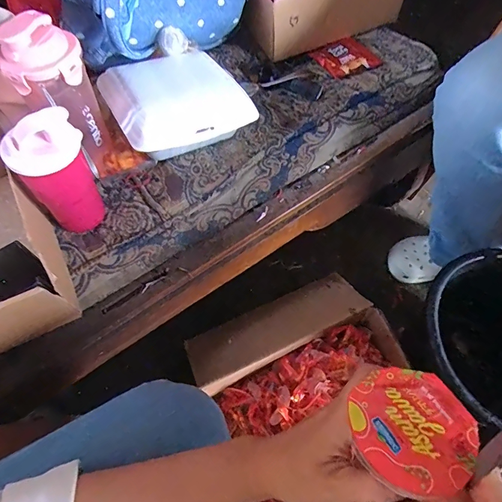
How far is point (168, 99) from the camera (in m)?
0.497
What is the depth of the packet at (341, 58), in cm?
63.6
